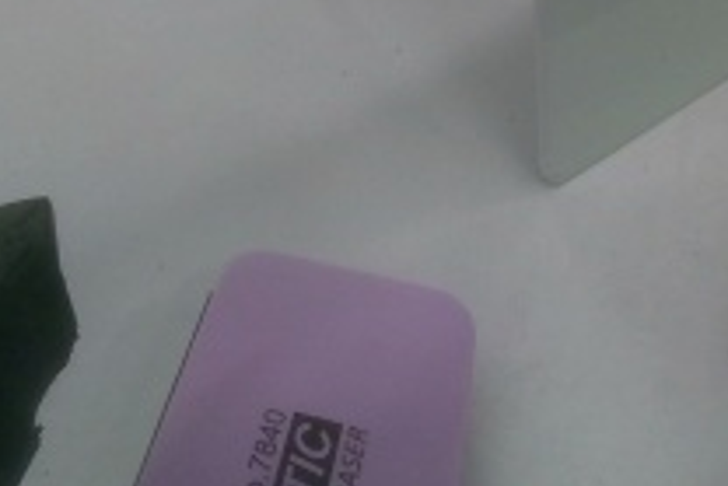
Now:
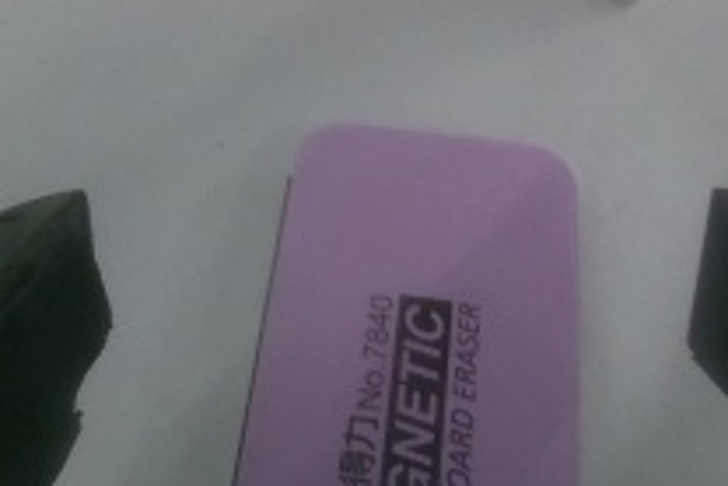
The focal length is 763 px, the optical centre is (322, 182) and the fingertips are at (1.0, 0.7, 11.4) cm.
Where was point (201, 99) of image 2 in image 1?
[150, 223]
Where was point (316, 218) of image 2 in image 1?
[227, 330]
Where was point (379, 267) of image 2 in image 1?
[280, 384]
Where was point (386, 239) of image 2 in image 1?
[290, 358]
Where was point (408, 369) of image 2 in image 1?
[289, 483]
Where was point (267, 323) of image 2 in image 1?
[164, 422]
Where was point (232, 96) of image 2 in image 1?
[179, 223]
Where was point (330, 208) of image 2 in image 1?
[242, 323]
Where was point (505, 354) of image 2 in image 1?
[386, 480]
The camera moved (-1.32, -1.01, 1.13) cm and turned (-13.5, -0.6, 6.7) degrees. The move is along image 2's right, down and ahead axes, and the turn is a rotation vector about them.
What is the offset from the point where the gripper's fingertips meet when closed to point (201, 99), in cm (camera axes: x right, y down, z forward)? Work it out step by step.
Match in image 1: (150, 223)
Lens distortion: small
Corrected for the turn = (150, 223) rotated by (13.5, 0.6, -6.7) degrees = (152, 62)
Shift in x = 152 − 201 = -49 px
Pixels from centre = 152 − 322 = -170 px
Depth = (focal length × move right − pixels from centre × move ahead) ÷ shift = (763 × (-1.32) − (-170) × 1.13) ÷ (-49) = (-1007.16 − (-192.1)) ÷ (-49) = -815.06 ÷ (-49) = 16.6 cm
Right of the camera = (x − centre x) × depth ÷ focal length = (201 − 322) × 16.6 ÷ 763 = -2.6 cm
Down from the camera = (y − centre y) × depth ÷ focal length = (99 − 182) × 16.6 ÷ 763 = -1.8 cm
From the fingertips = (right, down, depth) − fingertips = (-2.6, -1.8, 16.6) − (1.0, 0.7, 11.4) = (-3.6, -2.5, 5.2) cm
Would the fingertips close on that exact spot? no
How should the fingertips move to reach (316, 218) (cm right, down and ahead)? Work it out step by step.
Match in image 1: (227, 330)
Lens distortion: small
Corrected for the turn = (227, 330) rotated by (13.5, 0.6, -6.7) degrees = (244, 158)
Shift in x = 244 − 316 = -72 px
Pixels from centre = 244 − 322 = -78 px
Depth = (focal length × move right − pixels from centre × move ahead) ÷ shift = (763 × (-1.32) − (-78) × 1.13) ÷ (-72) = (-1007.16 − (-88.14)) ÷ (-72) = -919.02 ÷ (-72) = 12.8 cm
Right of the camera = (x − centre x) × depth ÷ focal length = (316 − 322) × 12.8 ÷ 763 = -0.1 cm
Down from the camera = (y − centre y) × depth ÷ focal length = (218 − 182) × 12.8 ÷ 763 = 0.6 cm
From the fingertips = (right, down, depth) − fingertips = (-0.1, 0.6, 12.8) − (1.0, 0.7, 11.4) = (-1.1, -0.1, 1.4) cm
Would the fingertips close on that exact spot? maybe
